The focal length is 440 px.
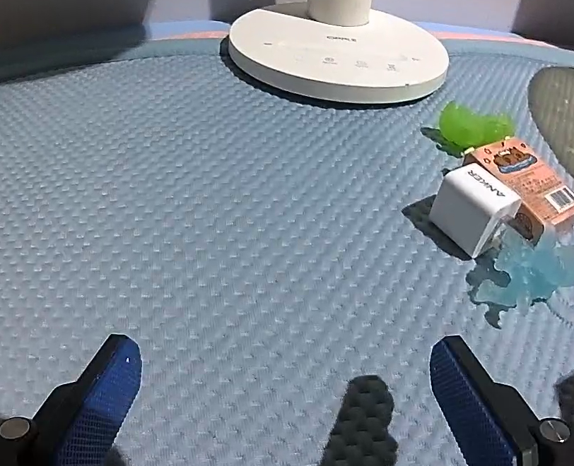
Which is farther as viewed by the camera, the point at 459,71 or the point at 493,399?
the point at 459,71

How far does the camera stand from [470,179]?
164mm

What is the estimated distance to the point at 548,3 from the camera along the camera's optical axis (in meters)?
0.368

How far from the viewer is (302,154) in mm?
209

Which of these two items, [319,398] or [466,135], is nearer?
[319,398]

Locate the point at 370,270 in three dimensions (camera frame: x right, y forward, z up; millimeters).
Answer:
(32, 165, -14)

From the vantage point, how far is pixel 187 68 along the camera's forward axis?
25.9cm

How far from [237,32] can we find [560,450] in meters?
0.287

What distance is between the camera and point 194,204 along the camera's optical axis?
0.181m

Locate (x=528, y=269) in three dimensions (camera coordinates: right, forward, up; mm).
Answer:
(93, 149, -14)

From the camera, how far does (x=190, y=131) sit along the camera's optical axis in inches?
8.47

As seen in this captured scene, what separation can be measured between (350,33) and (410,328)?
8.69 inches

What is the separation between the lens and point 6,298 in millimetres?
141

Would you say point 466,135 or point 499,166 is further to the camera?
point 466,135

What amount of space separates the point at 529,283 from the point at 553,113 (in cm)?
18.4

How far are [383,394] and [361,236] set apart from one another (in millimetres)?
67

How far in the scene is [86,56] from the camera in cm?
26.6

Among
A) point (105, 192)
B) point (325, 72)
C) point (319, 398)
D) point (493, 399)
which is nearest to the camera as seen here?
point (493, 399)

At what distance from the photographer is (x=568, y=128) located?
252 mm

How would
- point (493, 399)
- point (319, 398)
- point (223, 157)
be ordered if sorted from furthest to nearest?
point (223, 157) > point (319, 398) > point (493, 399)

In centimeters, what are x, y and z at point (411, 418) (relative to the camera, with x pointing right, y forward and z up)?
(4.0, 12.5, -5.9)

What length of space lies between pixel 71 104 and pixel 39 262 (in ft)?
0.385

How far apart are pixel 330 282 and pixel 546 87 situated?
0.266m
